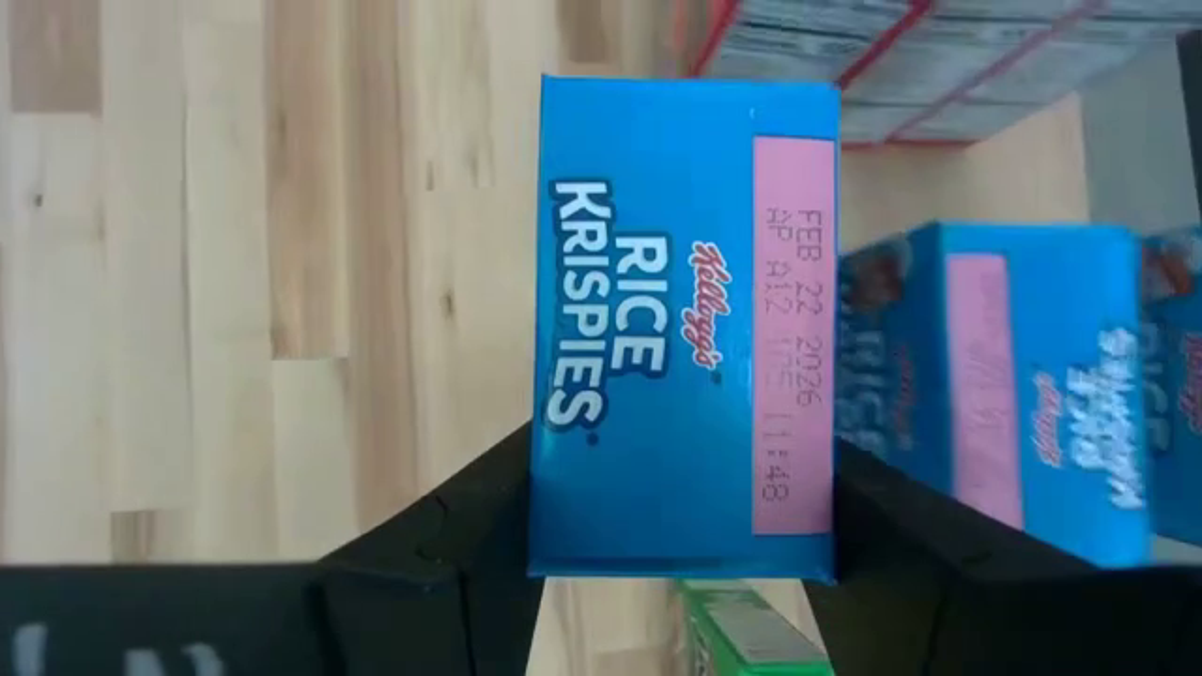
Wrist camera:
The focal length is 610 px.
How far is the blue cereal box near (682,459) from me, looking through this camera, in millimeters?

The estimated depth of the blue cereal box near (682,459) from the camera is 81 millimeters.

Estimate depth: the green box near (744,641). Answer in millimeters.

The green box near (744,641) is at a depth of 279 millimeters.

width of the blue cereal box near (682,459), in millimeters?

A grasp on the blue cereal box near (682,459) requires a jaw opening of about 41 millimeters.

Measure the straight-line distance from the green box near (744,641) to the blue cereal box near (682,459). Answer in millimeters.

A straight line from the green box near (744,641) to the blue cereal box near (682,459) would be 239 millimeters long.

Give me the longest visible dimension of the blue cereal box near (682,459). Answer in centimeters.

The longest visible dimension of the blue cereal box near (682,459) is 6.9 centimeters.

